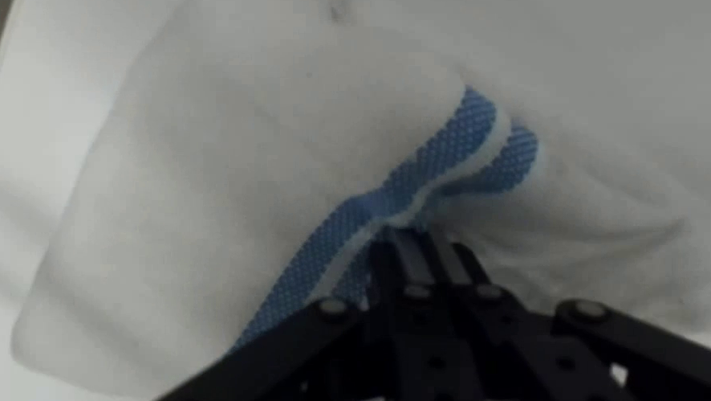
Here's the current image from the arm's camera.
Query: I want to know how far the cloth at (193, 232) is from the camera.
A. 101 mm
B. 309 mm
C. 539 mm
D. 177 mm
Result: D.
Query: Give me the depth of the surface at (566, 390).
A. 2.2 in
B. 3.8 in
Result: B.
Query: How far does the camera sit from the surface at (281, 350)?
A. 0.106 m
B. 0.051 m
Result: A.
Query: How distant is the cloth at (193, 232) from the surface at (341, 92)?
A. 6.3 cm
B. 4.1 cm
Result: A.
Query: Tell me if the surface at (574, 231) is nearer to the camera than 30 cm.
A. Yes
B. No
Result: A.
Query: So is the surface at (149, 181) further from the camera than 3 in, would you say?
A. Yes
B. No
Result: A.
